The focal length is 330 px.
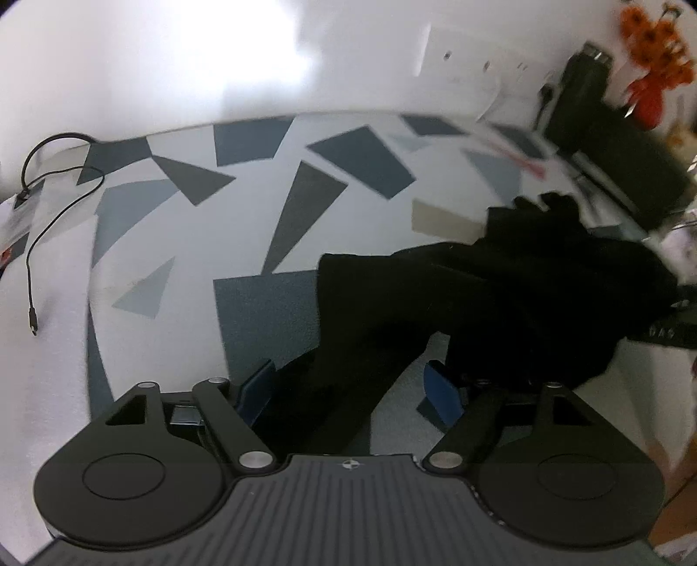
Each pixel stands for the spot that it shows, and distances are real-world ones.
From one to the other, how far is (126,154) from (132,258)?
19.5 centimetres

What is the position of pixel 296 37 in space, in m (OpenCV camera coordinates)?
(-0.066, -0.317, 0.318)

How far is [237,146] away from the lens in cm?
33.6

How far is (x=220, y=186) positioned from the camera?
28.9 centimetres

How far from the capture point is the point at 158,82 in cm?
29.6

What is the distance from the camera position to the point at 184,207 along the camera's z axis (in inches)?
10.44

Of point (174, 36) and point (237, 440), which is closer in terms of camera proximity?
point (237, 440)

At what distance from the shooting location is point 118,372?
16.9cm

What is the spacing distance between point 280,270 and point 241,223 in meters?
0.064

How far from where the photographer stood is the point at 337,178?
31.7 cm

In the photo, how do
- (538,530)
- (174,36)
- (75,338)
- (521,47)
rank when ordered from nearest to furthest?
(538,530)
(75,338)
(174,36)
(521,47)

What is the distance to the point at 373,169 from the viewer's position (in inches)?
13.21

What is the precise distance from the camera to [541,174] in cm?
41.2

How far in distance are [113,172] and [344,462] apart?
401 mm

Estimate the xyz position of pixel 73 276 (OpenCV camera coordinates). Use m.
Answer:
(-0.240, -0.009, 0.206)

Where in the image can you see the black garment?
[500,296]

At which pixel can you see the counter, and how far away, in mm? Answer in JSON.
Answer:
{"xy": [174, 243], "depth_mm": 239}

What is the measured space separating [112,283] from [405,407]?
0.774ft

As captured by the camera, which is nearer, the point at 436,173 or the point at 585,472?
the point at 585,472
